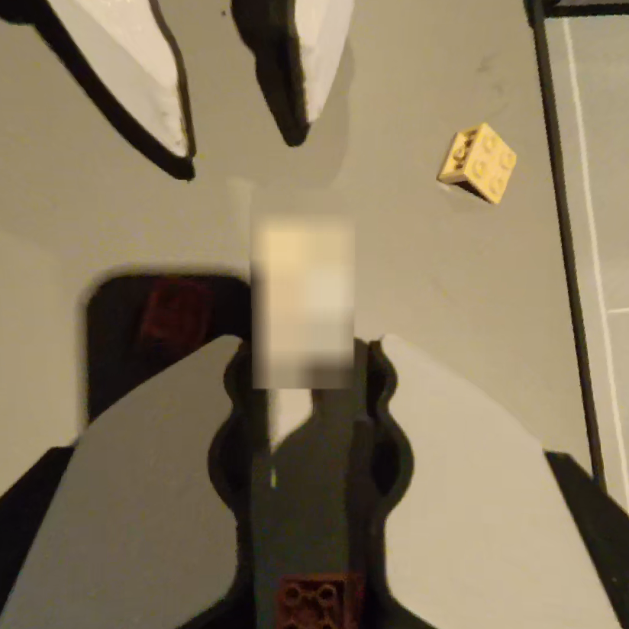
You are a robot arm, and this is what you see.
Depth check: is the spot at (314, 102) in front of the spot at (504, 131) from the camera's point of view? (yes/no)
=> yes
I'm checking: the spot at (58, 138) further than 11 centimetres from the camera? (yes/no)
=> yes
From the camera, how far is the spot at (425, 56)? Answer in cm. Just the number.
=> 19.0
What is the direct line distance between the spot at (58, 138) and the spot at (504, 131)? Answer in cm. Just the number.
=> 12.6
What distance is the spot at (46, 108) from the camera at? Answer in cm. Just the number.
=> 17.8
Distance of the spot at (344, 133) from the lens? Answer in cm. Just the number.
=> 18.3
What's the depth to the spot at (570, 30)? Answer in cm. Just the number.
=> 18.9
What's the as-the-crow-flies distance from the spot at (425, 56) to the spot at (344, 133)? Answer in cm. Just the number.
=> 3.4
